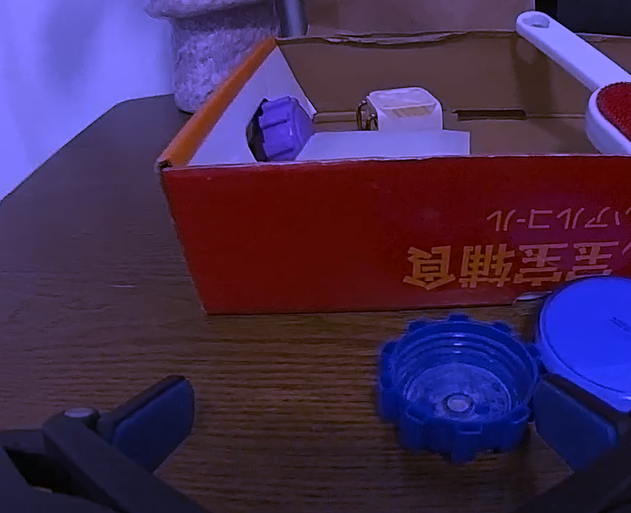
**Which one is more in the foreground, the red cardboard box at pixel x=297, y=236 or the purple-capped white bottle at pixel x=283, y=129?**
The red cardboard box.

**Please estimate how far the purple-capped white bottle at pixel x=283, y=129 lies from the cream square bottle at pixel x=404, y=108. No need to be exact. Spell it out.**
Nine centimetres.

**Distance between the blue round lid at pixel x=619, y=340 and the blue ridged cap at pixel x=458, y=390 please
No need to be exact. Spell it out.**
Six centimetres.

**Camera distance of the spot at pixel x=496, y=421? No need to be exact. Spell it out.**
Fourteen centimetres.

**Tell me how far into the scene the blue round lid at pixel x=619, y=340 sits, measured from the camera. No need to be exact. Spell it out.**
Seventeen centimetres.

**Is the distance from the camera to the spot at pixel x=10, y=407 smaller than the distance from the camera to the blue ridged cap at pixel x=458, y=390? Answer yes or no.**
No.

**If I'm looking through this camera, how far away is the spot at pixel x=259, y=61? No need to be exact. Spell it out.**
Thirty-three centimetres.

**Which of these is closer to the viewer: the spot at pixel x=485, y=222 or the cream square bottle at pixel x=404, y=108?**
The spot at pixel x=485, y=222.

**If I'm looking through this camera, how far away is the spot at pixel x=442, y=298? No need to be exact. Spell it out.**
Twenty-one centimetres.

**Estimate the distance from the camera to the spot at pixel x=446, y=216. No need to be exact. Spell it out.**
Nineteen centimetres.

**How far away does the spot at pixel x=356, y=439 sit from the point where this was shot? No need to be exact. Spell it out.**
Seventeen centimetres.

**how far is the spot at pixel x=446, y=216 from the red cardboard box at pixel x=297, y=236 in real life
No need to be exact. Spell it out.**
Six centimetres.

